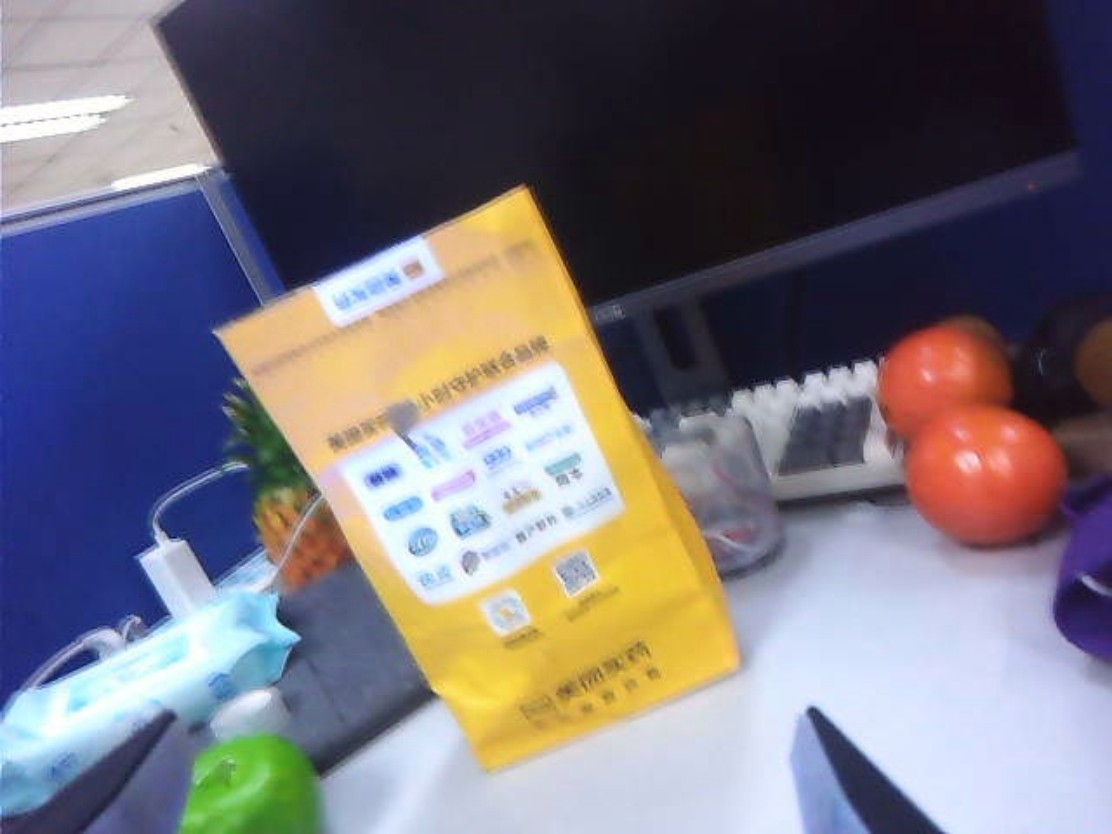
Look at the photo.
Determine the physical width of the bag located at (435, 381). In cm, please. Tell me briefly.
Around 15.5 centimeters across.
What depth does the camera see the keyboard located at (827, 443) at in cm? Tell me briefly.
About 55.2 centimeters from the camera.
Distance of the bag located at (435, 381) from the lens in cm? Tell me briefly.
Roughly 36.8 centimeters.
Whats the length of the bag located at (435, 381)
In cm, please. Tell me briefly.
close to 27.0 centimeters
